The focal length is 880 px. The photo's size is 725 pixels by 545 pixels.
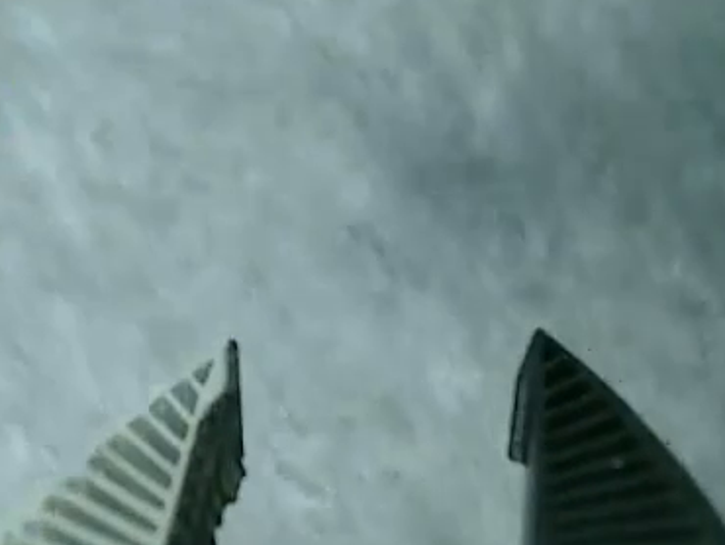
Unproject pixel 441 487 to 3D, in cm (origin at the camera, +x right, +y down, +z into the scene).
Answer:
(1.7, 4.6, 19.0)

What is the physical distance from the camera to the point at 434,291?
177 mm

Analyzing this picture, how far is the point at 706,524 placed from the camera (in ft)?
0.30

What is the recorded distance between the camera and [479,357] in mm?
182

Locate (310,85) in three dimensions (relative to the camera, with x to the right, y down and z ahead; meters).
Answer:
(-0.010, -0.035, 0.165)

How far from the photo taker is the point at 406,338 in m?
0.18

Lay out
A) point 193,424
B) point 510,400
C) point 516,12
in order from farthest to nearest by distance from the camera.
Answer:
point 510,400, point 516,12, point 193,424

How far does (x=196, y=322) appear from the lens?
17.8 cm

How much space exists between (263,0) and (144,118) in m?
0.03

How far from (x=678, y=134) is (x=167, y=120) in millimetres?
97

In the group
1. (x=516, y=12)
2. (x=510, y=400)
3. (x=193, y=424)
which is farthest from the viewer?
(x=510, y=400)

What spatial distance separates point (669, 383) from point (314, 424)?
0.241ft

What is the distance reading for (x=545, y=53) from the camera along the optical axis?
164mm

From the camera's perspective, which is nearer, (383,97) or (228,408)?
(228,408)

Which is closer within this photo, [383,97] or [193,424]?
[193,424]

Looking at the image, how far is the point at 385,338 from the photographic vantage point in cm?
18.0

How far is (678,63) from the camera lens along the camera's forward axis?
0.16m

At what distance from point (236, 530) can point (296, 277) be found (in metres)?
0.06

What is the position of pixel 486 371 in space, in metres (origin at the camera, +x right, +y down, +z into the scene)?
(0.025, 0.020, 0.182)

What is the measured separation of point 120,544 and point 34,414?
4.03 inches

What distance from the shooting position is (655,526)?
92 mm
